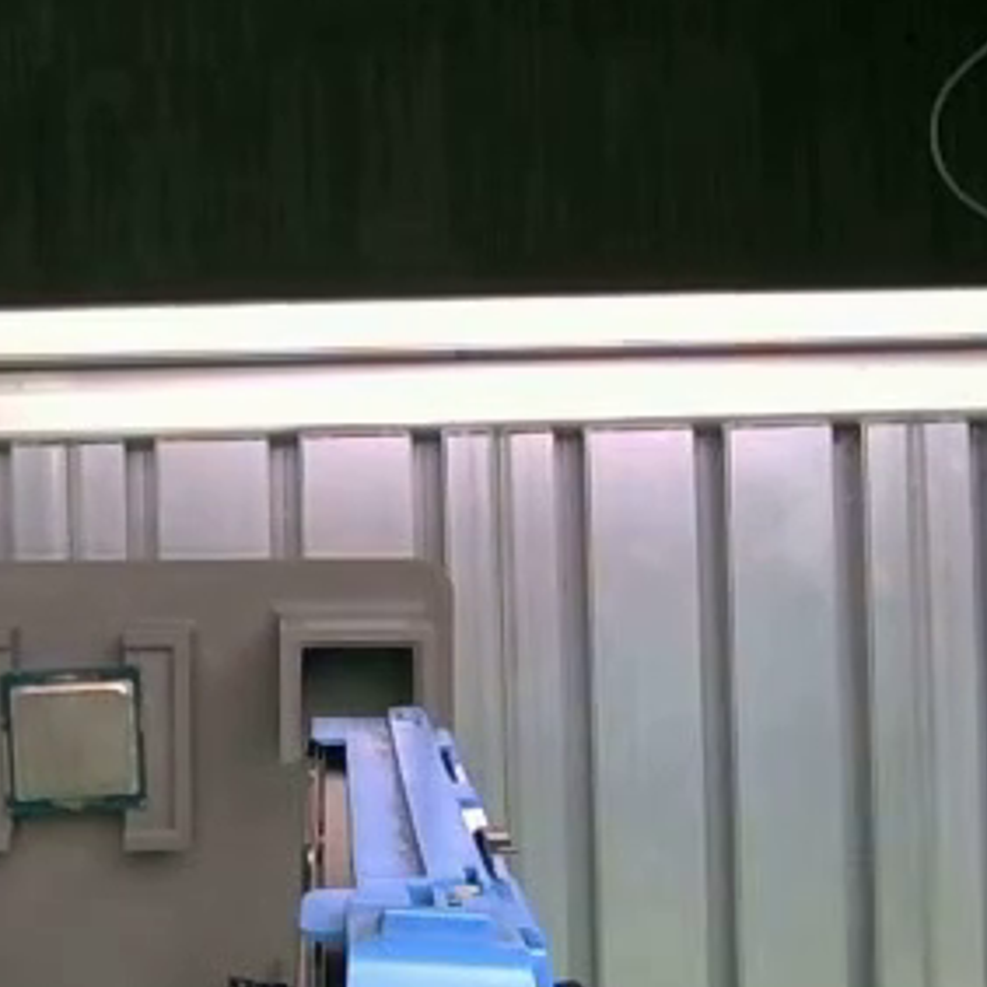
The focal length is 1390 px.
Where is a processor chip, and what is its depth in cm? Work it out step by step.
Pixel: (68, 719)
Edge pixels: (68, 673), (76, 810)
Size in pixels = √((76 − 68)² + (810 − 673)²) = 137 px
Physical size ≈ 3.5 cm
Depth = focal length × physical size / size in pixels = 1390 × 3.5 / 137 = 35.5 cm
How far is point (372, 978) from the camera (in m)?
0.120
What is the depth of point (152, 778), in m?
0.364
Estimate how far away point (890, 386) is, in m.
0.392
